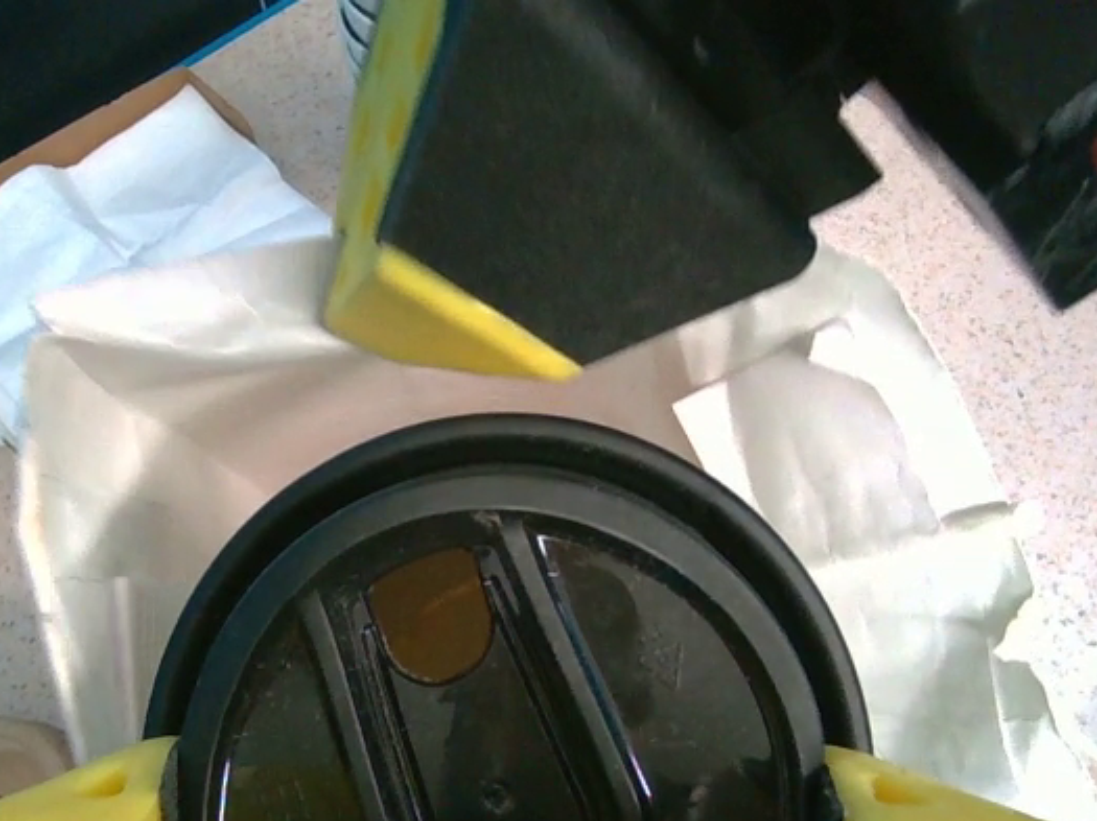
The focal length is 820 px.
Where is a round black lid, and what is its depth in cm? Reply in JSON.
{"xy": [512, 688], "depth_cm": 8.8}
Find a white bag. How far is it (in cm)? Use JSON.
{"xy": [191, 387], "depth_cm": 13.7}
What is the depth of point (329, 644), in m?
0.085
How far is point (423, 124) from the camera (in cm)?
8.5
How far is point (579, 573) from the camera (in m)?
0.088
